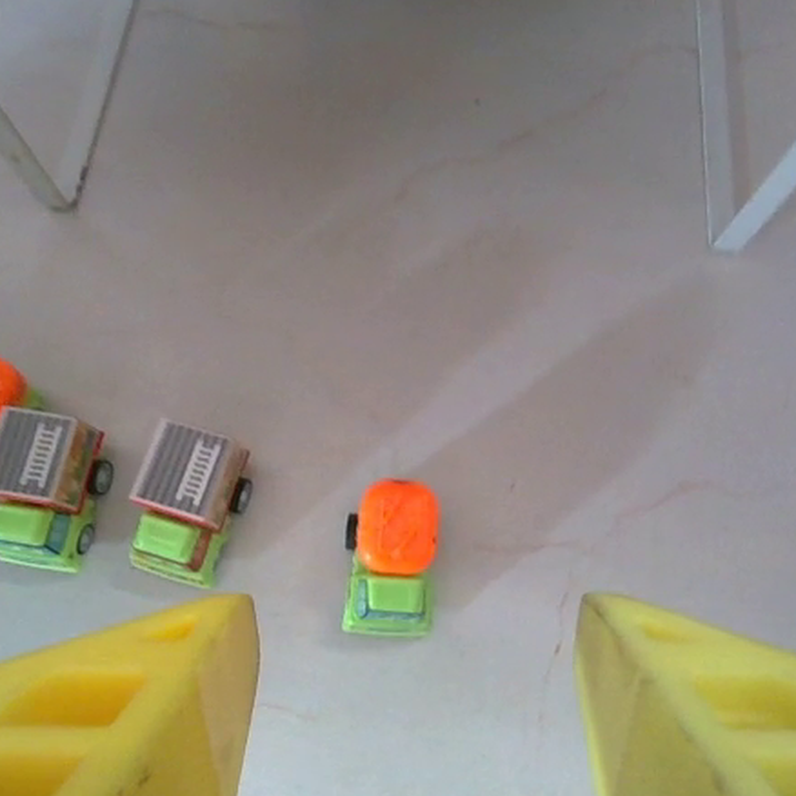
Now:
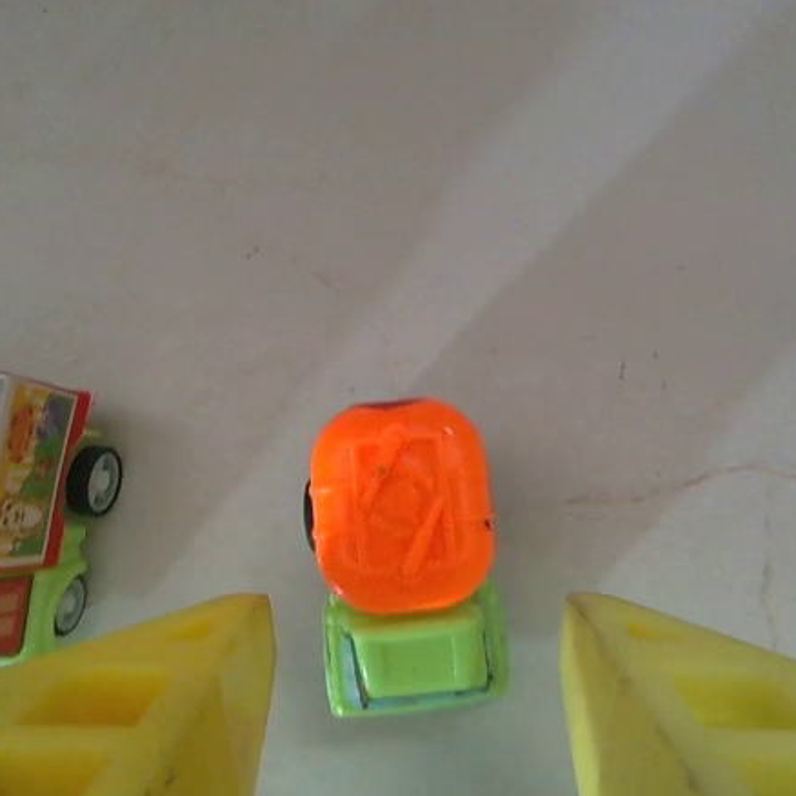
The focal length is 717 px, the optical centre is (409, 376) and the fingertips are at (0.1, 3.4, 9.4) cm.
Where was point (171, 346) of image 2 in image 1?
[286, 433]
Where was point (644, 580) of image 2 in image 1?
[502, 592]
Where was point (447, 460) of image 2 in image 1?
[422, 510]
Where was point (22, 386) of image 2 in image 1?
[236, 444]
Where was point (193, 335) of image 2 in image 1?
[298, 429]
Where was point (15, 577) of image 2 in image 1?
[207, 533]
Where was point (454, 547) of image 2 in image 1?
[419, 546]
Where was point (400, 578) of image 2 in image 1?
[394, 557]
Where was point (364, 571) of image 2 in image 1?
[379, 550]
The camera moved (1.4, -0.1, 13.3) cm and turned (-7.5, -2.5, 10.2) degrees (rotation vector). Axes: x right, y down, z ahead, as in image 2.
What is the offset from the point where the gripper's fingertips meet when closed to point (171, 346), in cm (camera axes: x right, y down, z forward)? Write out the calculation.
Same point in image 1: (286, 433)
Lens distortion: small
With the camera's turn undone = (286, 433) rotated by (7.5, 2.5, -10.2) degrees = (322, 357)
Disparity in x = 322 - 171 = 151 px
Pixels from centre = 322 - 409 = -87 px
Depth = (focal length * move right - pixels from centre * move ahead) / disparity = (717 * 1.4 - (-87) * 13.3) / 151 = (1003.8 - (-1157.1)) / 151 = 2160.9 / 151 = 14.3 cm
Right of the camera = (x - centre x) * depth / focal length = (171 - 409) * 14.3 / 717 = -4.7 cm
Down from the camera = (y - centre y) * depth / focal length = (346 - 376) * 14.3 / 717 = -0.6 cm
From the fingertips = (right, down, depth) - fingertips = (-4.7, -0.6, 14.3) - (0.1, 3.4, 9.4) = (-4.8, -4.0, 4.9) cm
Between the fingers? no
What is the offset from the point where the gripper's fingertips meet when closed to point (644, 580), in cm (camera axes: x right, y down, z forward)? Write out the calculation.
Same point in image 1: (502, 592)
Lens distortion: small
With the camera's turn undone = (502, 592) rotated by (7.5, 2.5, -10.2) degrees = (559, 473)
Disparity in y = 473 - 580 = -107 px
Pixels from centre = 473 - 376 = 97 px
Depth = (focal length * move down - pixels from centre * move ahead) / disparity = (717 * (-0.1) - 97 * 13.3) / (-107) = (-71.7 - 1290.1) / (-107) = -1361.8 / (-107) = 12.7 cm
Right of the camera = (x - centre x) * depth / focal length = (644 - 409) * 12.7 / 717 = 4.2 cm
Down from the camera = (y - centre y) * depth / focal length = (580 - 376) * 12.7 / 717 = 3.6 cm
From the fingertips = (right, down, depth) - fingertips = (4.2, 3.6, 12.7) - (0.1, 3.4, 9.4) = (4.1, 0.2, 3.3) cm
Between the fingers? no
